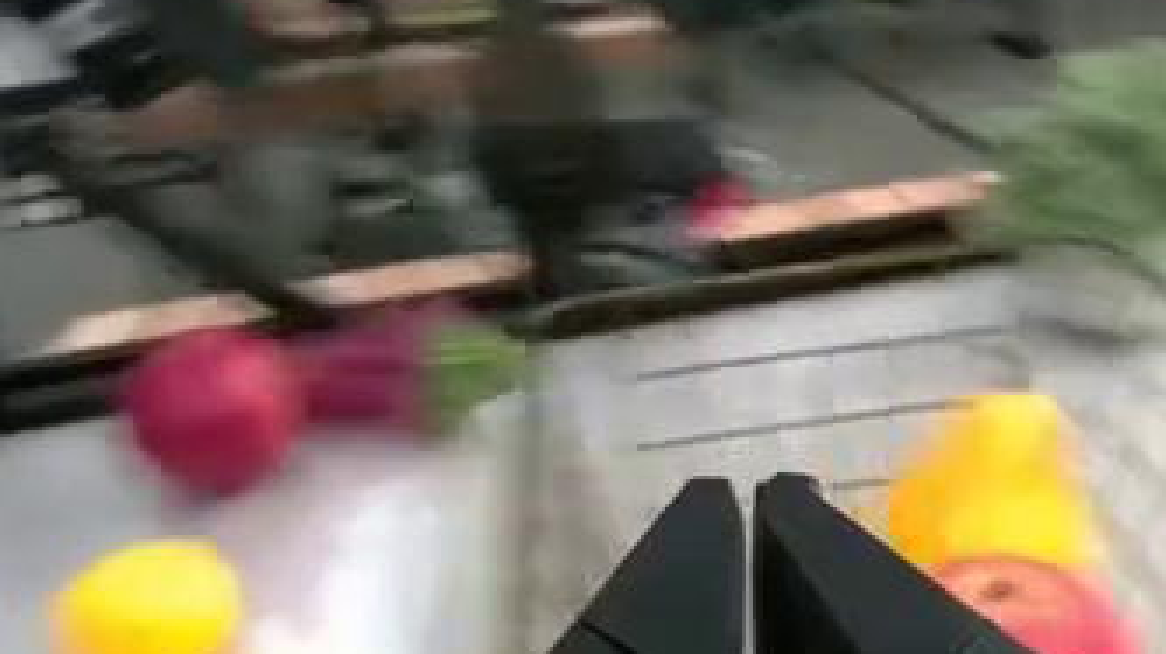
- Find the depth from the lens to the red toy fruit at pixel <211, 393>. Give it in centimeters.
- about 53.3 centimeters
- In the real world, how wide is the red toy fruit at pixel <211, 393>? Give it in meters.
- about 0.083 meters
